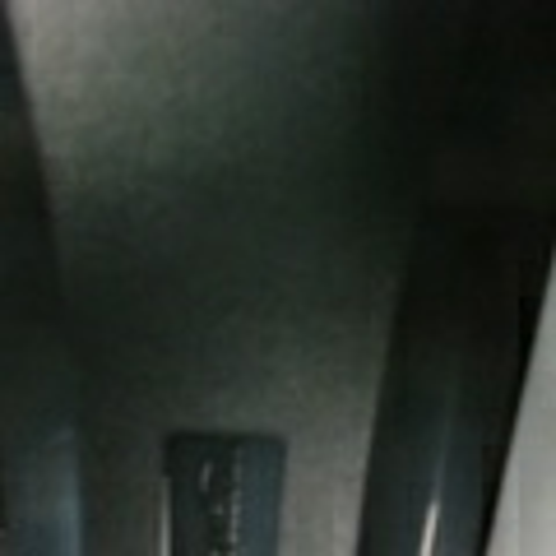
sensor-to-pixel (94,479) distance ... 0.061m
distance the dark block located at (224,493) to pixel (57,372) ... 0.017m
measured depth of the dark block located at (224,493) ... 0.061m
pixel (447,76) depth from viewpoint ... 0.046m
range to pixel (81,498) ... 0.061m
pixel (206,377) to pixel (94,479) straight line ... 0.014m
